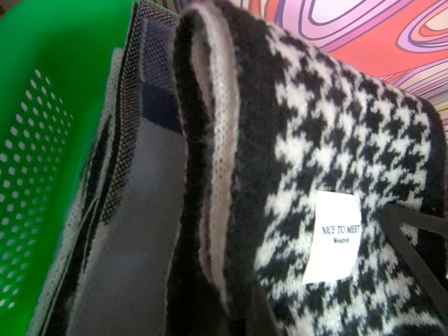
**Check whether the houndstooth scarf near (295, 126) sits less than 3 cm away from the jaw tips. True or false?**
false

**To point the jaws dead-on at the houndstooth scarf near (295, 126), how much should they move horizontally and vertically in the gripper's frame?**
right 2.4 cm / up 5.6 cm

